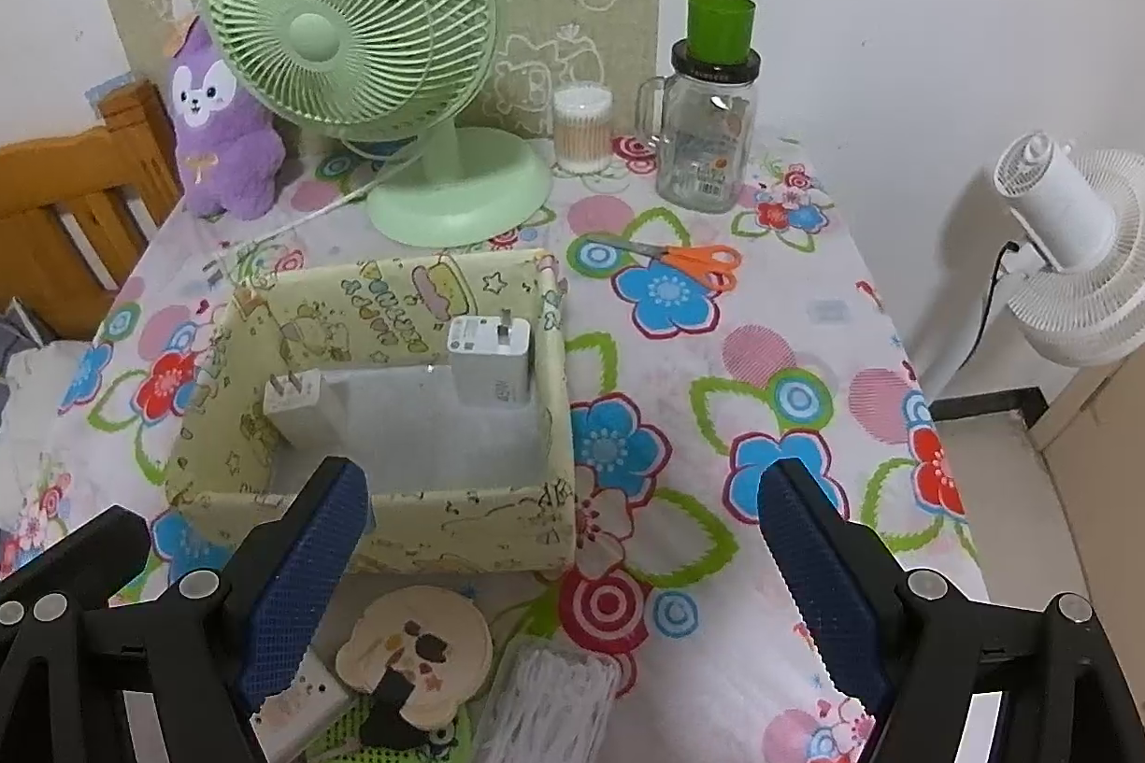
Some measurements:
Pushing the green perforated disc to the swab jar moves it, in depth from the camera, farther
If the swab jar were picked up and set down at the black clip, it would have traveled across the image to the left.
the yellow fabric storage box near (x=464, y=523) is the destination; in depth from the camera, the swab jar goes closer
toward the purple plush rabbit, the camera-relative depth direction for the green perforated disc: farther
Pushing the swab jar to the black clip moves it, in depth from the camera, closer
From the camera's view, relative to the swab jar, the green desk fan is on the left.
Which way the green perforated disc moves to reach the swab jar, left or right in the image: right.
